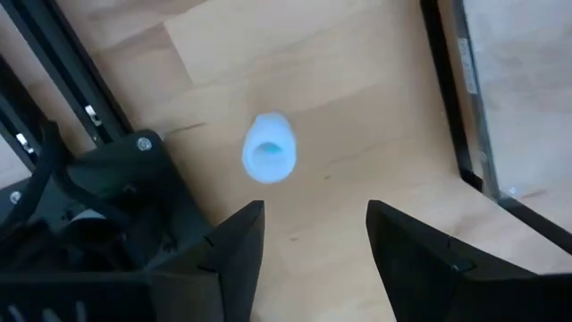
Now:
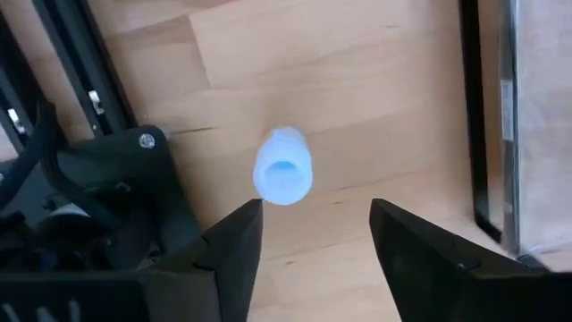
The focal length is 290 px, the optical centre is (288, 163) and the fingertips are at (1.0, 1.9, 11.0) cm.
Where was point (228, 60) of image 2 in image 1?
[207, 59]
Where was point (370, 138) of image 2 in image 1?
[351, 111]
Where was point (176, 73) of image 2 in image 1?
[161, 78]
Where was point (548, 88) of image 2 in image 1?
[502, 40]
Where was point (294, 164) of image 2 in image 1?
[278, 145]
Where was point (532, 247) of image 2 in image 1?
[510, 190]
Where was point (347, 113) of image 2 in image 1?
[325, 91]
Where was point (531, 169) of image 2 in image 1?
[498, 118]
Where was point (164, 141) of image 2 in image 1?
[159, 142]
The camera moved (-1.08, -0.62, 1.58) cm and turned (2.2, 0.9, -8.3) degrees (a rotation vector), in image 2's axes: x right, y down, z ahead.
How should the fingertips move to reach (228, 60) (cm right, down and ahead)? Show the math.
In image 1: (207, 59)
Lens distortion: small
With the camera's turn undone = (207, 59) rotated by (-2.2, -0.9, 8.3) degrees = (218, 60)
Shift in x = 218 - 228 = -10 px
Pixels from centre = 218 - 288 = -70 px
Depth = (focal length × move right - pixels from centre × move ahead) / shift = (290 × (-1.08) - (-70) × 1.58) / (-10) = (-313.2 - (-110.6)) / (-10) = -202.6 / (-10) = 20.3 cm
Right of the camera = (x - centre x) × depth / focal length = (228 - 288) × 20.3 / 290 = -4.2 cm
Down from the camera = (y - centre y) × depth / focal length = (60 - 163) × 20.3 / 290 = -7.2 cm
Offset = (right, down, depth) - fingertips = (-4.2, -7.2, 20.3) - (1.0, 1.9, 11.0) = (-5.2, -9.1, 9.3) cm
Between the fingers? no
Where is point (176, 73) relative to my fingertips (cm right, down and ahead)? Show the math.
In image 1: (161, 78)
Lens distortion: small
With the camera's turn undone = (161, 78) rotated by (-2.2, -0.9, 8.3) degrees = (170, 72)
Shift in x = 170 - 176 = -6 px, too small to triangulate
Estimated depth ≈ 19.5 cm
Right of the camera = (x - centre x) × depth / focal length = (176 - 288) × 19.5 / 290 = -7.5 cm
Down from the camera = (y - centre y) × depth / focal length = (73 - 163) × 19.5 / 290 = -6.1 cm
Offset = (right, down, depth) - fingertips = (-7.5, -6.1, 19.5) - (1.0, 1.9, 11.0) = (-8.5, -8.0, 8.5) cm
Between the fingers? no
